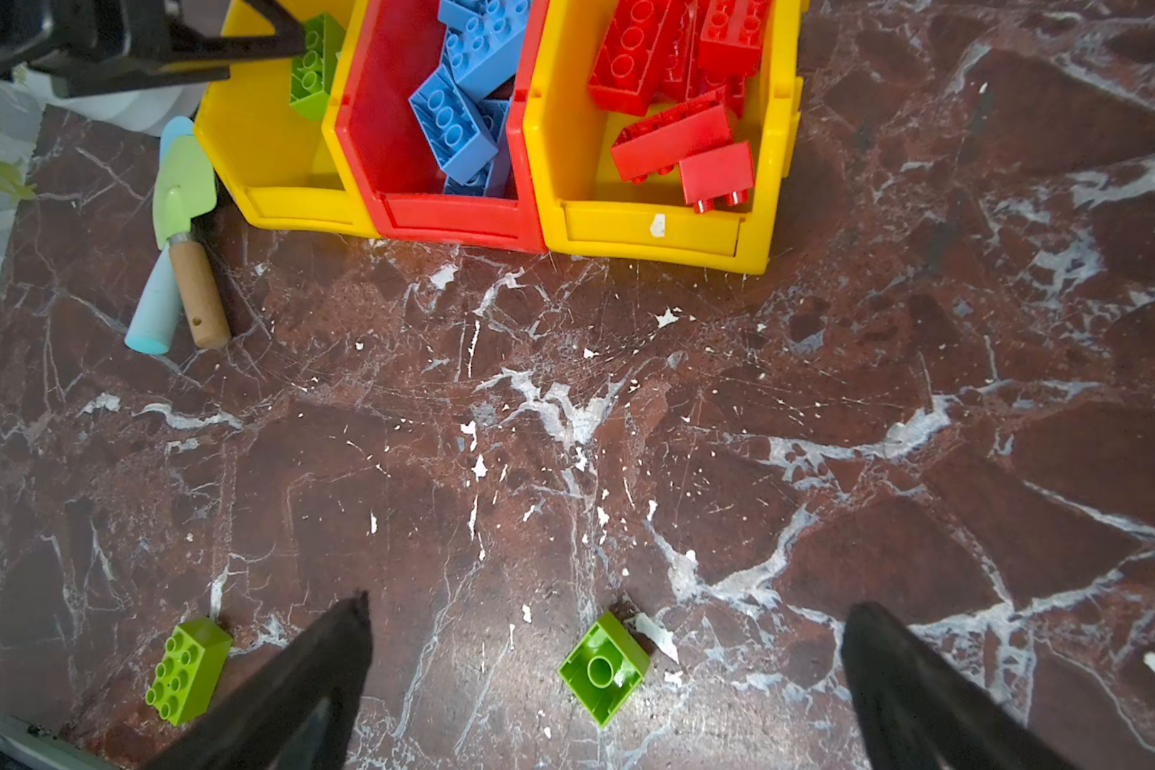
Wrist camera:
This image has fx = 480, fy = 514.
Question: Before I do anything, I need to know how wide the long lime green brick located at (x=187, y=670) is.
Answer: 0.037 m.

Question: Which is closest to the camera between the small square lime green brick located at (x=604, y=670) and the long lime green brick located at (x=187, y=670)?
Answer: The small square lime green brick.

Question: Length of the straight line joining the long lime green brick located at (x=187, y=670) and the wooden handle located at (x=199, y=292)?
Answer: 0.245 m.

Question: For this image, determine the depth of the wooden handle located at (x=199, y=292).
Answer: 0.368 m.

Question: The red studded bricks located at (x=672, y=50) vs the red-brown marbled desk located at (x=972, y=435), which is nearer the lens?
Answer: The red-brown marbled desk.

